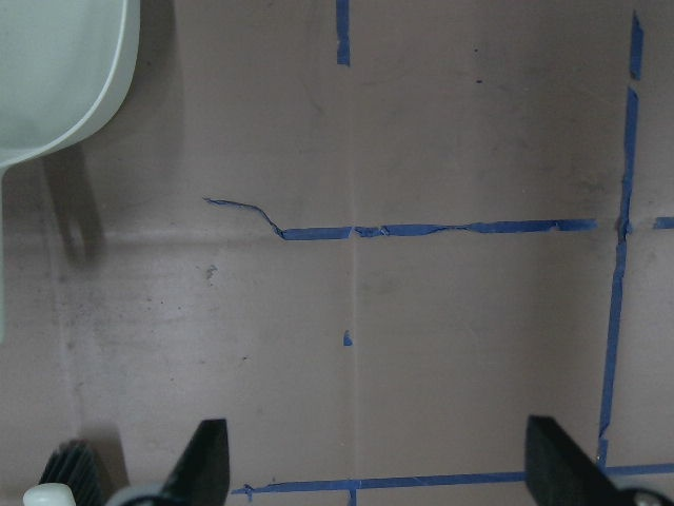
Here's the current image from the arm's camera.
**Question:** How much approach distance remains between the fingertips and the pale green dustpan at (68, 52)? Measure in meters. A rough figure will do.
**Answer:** About 0.24 m

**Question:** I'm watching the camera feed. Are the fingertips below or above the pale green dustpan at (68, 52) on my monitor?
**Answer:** Below

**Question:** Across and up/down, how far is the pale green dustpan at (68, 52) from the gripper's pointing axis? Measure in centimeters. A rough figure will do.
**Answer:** 22 cm to the left, 19 cm up

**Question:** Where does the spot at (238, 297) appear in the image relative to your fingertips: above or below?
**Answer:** Above

